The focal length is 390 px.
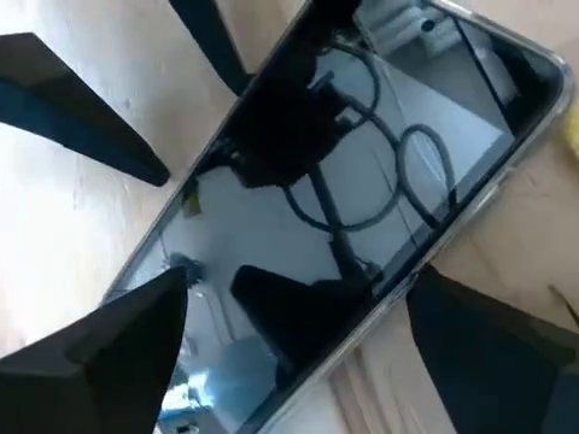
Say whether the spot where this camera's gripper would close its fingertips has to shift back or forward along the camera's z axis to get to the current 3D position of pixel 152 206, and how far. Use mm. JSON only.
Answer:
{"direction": "forward", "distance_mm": 37}

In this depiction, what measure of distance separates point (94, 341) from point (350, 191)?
73 millimetres

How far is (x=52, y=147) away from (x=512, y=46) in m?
0.184

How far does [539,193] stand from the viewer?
96 millimetres

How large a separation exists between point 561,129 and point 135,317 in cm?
10.3

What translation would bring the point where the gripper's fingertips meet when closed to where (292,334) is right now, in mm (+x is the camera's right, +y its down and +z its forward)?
(-3, 15, 3)

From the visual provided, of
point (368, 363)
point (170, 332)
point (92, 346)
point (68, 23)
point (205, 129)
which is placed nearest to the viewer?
point (92, 346)

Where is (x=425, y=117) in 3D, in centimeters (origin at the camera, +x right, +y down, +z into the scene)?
(3.5, -2.6, 10.2)

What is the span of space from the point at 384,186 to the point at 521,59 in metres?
0.043

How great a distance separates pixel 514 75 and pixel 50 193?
18.4 centimetres

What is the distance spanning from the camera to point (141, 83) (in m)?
0.154

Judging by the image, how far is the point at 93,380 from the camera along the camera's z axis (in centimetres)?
5.3

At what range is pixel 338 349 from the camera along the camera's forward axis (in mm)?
107

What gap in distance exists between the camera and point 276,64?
11.8 cm

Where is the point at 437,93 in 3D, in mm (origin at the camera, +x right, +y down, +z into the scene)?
(38, -32, 101)

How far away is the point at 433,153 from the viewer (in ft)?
0.331

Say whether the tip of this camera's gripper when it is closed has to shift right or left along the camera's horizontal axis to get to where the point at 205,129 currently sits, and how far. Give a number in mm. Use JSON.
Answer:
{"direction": "left", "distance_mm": 34}

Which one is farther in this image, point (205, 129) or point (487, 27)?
point (205, 129)

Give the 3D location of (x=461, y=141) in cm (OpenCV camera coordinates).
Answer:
(4.2, -1.9, 9.9)

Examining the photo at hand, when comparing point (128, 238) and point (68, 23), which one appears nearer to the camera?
point (128, 238)

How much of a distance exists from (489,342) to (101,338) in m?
0.070

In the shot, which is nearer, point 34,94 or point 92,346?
point 92,346

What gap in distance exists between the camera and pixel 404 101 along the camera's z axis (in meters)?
0.104

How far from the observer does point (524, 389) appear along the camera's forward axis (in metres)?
0.068

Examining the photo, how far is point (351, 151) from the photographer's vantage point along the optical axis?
0.109 m

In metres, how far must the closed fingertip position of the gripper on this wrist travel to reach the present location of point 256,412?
0.043

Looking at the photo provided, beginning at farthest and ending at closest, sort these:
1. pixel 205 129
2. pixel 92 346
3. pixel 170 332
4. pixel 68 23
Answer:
pixel 68 23 → pixel 205 129 → pixel 170 332 → pixel 92 346
